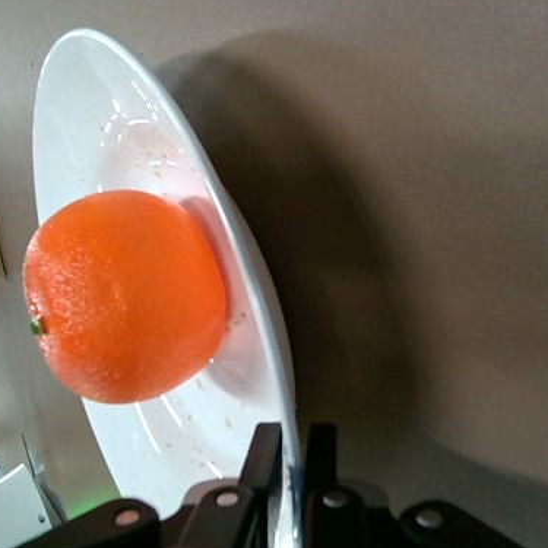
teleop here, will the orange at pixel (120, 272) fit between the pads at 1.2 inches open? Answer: No.
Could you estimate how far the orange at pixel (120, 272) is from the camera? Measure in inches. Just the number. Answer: 6.5
